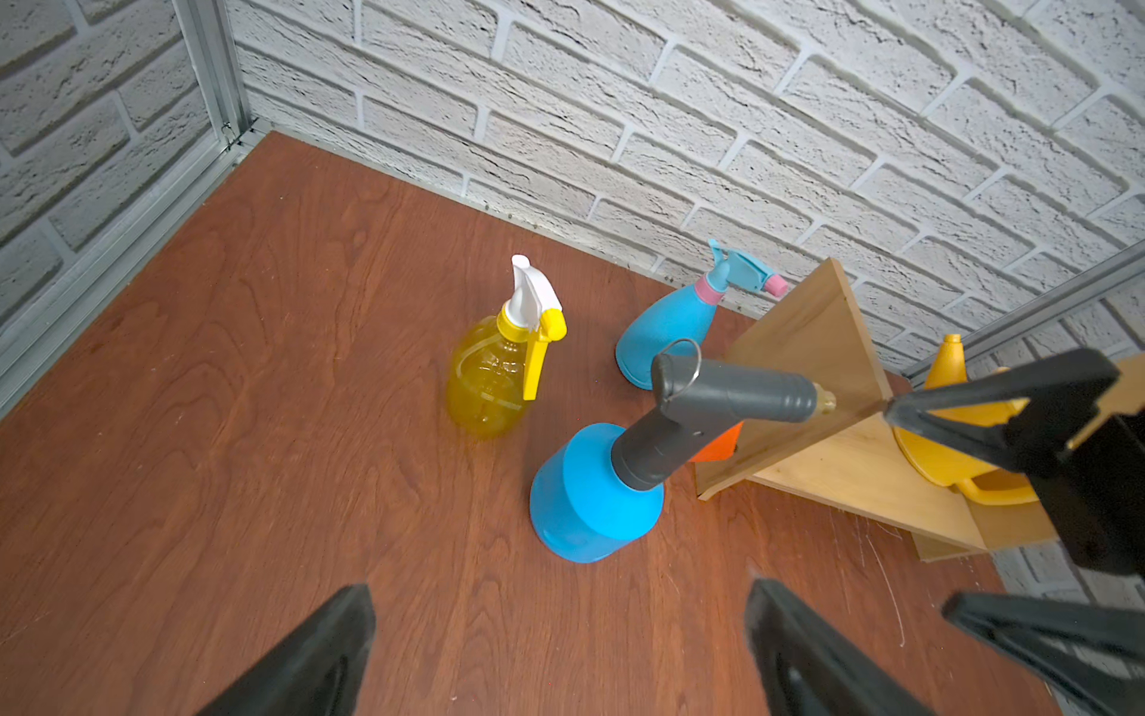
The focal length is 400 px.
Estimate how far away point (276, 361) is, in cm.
36.9
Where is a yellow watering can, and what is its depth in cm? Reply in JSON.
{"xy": [940, 463], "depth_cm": 48.5}
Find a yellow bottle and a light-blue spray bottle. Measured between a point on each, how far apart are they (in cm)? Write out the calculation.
Yellow bottle: at (498, 356), depth ≈ 33.3 cm
Light-blue spray bottle: at (681, 314), depth ≈ 43.2 cm
Difference across the image ≈ 18.6 cm
Depth difference = 43.2 − 33.3 = 9.9 cm
Distance = √(difference across the image² + depth difference²) = √(18.6² + 9.9²) = 21.1 cm
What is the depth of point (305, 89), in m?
0.500
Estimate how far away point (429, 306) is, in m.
0.458
